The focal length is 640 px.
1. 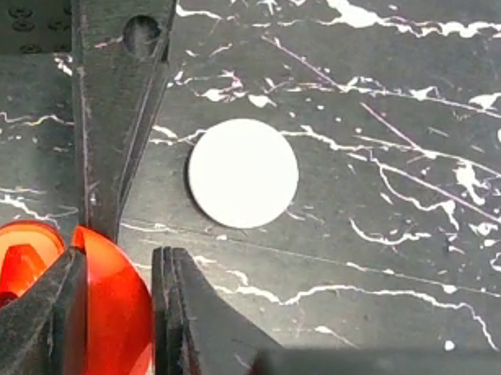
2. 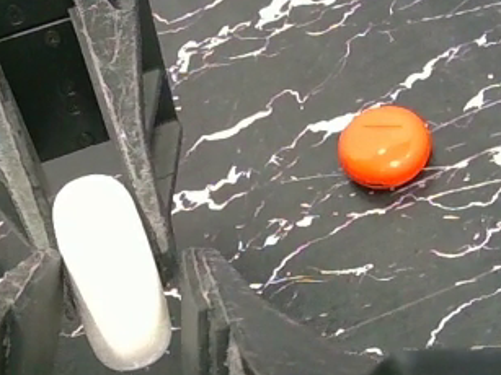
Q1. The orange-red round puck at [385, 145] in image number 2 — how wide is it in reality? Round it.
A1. I'd put it at 2 in.

